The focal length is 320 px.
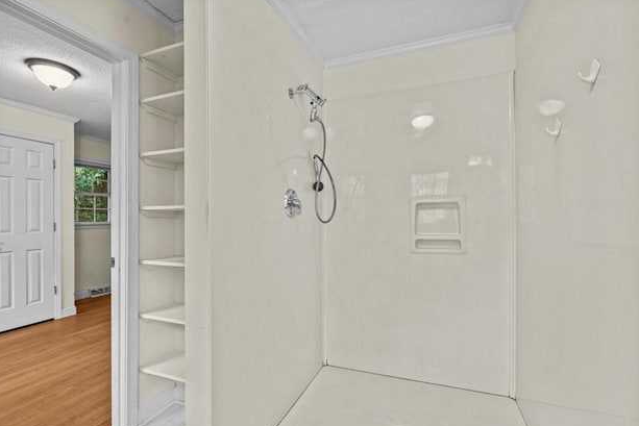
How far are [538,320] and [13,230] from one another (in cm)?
463

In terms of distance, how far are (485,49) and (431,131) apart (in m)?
0.57

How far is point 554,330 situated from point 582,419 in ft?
1.10

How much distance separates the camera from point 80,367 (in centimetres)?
249

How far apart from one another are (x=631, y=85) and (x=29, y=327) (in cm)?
490

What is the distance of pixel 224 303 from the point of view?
1.32 metres

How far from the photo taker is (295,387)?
191 cm

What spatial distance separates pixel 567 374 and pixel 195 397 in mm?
1391

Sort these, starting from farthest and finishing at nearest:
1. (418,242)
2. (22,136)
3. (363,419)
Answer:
(22,136) > (418,242) > (363,419)

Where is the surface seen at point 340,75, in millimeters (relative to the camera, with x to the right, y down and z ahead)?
(151, -992, 2336)

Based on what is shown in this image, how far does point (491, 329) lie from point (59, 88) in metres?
3.97

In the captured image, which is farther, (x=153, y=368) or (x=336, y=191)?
(x=336, y=191)

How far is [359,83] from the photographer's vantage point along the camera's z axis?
2278 millimetres

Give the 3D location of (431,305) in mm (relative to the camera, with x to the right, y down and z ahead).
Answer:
(718, 597, 2080)

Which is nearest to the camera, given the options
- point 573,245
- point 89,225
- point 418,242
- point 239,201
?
point 573,245

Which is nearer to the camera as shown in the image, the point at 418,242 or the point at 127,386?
the point at 127,386

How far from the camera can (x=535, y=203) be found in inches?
60.1

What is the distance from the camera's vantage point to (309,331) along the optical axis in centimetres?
213

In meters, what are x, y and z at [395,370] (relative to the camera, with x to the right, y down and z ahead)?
(0.51, 1.06, 2.18)

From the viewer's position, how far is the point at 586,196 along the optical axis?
3.40 feet

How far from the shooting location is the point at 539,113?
1460 mm

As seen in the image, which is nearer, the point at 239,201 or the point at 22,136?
the point at 239,201

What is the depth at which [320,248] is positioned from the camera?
2.33 meters
